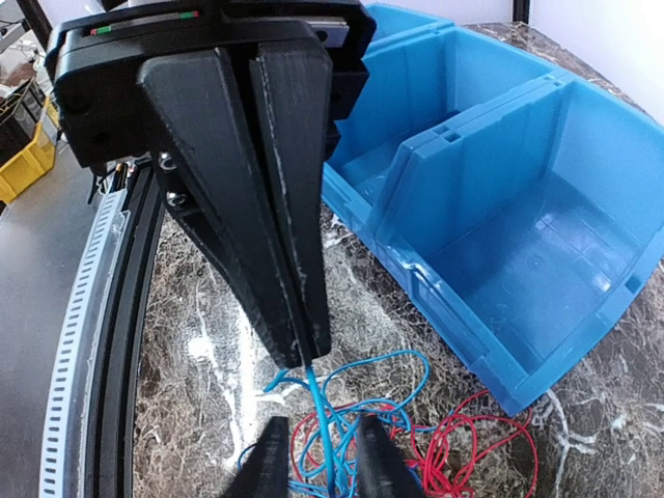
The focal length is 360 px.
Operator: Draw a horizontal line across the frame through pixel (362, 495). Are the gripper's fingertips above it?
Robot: yes
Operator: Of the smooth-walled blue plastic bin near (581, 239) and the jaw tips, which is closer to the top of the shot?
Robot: the smooth-walled blue plastic bin near (581, 239)
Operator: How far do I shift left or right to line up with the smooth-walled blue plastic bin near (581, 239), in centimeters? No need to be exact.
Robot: right: 23 cm
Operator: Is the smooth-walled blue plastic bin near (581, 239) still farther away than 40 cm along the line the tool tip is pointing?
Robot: no
